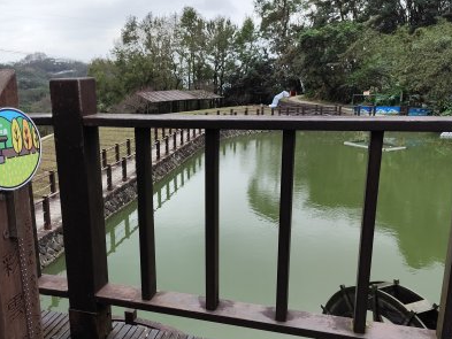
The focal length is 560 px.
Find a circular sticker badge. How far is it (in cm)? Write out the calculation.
Location: (7, 148)
Endpoints: (7, 108), (7, 190)
Span in the image = 190 - 108 = 82 px
Real span ≈ 22.0 cm
Depth = focal length · real span / span in the image = 560 · 22.0 / 82 = 150.2 cm
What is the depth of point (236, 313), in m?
1.92
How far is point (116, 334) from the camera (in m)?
2.10
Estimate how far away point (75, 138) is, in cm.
187.8
